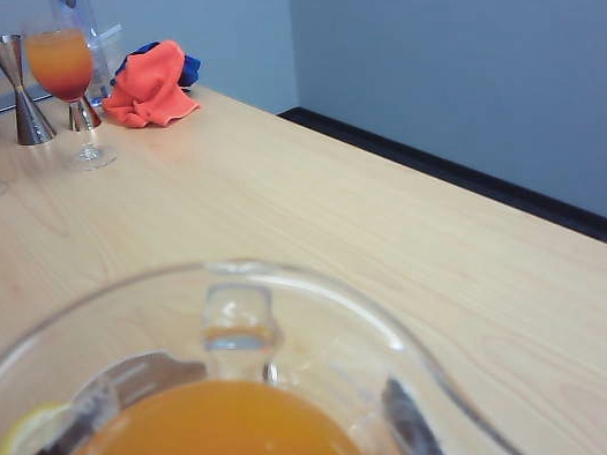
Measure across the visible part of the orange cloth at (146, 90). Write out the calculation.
Real size ~ 13.6 cm
Edge pixels: (104, 108), (178, 78)
Apparent size = sqrt((178 - 104)**2 + (108 - 78)**2) = 80 px
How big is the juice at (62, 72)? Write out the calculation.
Real size ~ 8.9 cm
Edge pixels: (54, 31), (68, 100)
Apparent size = sqrt((68 - 54)**2 + (100 - 31)**2) = 70 px
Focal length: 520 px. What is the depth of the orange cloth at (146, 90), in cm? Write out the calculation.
Distance from the camera = focal length * real size / apparent size = 520 * 13.6 / 80 = 88.4 cm
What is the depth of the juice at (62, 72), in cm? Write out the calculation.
Distance from the camera = focal length * real size / apparent size = 520 * 8.9 / 70 = 66.1 cm
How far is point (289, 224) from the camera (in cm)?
59.2
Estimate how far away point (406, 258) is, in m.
0.53
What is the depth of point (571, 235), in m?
0.53
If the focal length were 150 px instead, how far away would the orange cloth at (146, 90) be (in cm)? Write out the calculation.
Distance from the camera = focal length * real size / apparent size = 150 * 13.6 / 80 = 25.5 cm
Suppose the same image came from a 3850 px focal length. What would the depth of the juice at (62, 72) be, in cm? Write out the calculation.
Distance from the camera = focal length * real size / apparent size = 3850 * 8.9 / 70 = 489.5 cm
